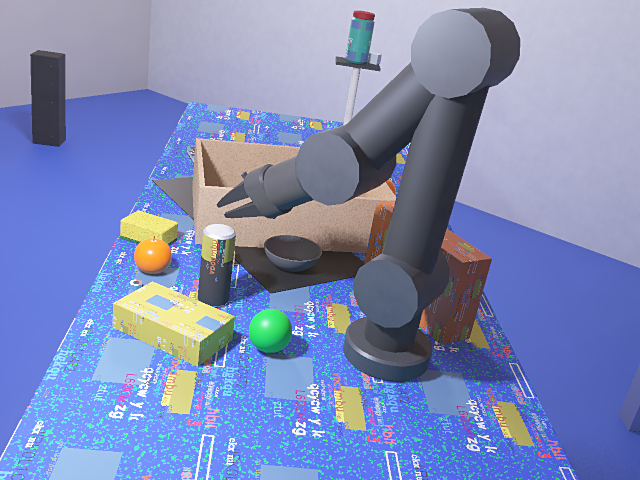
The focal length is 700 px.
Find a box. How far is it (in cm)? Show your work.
Location: (173, 323)
Edges: (119, 300), (224, 344)
Apparent span = sqrt((224 - 119)^2 + (344 - 300)^2) = 114 px
Actual span ≈ 17.4 cm
Depth = focal length * actual span / apparent span = 700 * 17.4 / 114 = 106.8 cm
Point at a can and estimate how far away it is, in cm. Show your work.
Location: (216, 265)
Edges: (200, 264), (231, 267)
Apparent span = sqrt((231 - 200)^2 + (267 - 264)^2) = 31 px
Actual span ≈ 5.0 cm
Depth = focal length * actual span / apparent span = 700 * 5.0 / 31 = 112.9 cm
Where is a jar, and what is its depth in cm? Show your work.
Location: (360, 37)
Edges: (356, 62), (364, 11)
Apparent span = sqrt((364 - 356)^2 + (62 - 11)^2) = 52 px
Actual span ≈ 12.9 cm
Depth = focal length * actual span / apparent span = 700 * 12.9 / 52 = 173.7 cm
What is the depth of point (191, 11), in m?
5.320
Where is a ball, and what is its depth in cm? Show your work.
Location: (270, 330)
Edges: (270, 309), (270, 352)
Apparent span = 352 - 309 = 43 px
Actual span ≈ 6.4 cm
Depth = focal length * actual span / apparent span = 700 * 6.4 / 43 = 104.2 cm
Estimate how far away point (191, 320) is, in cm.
104.2
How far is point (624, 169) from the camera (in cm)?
382.8
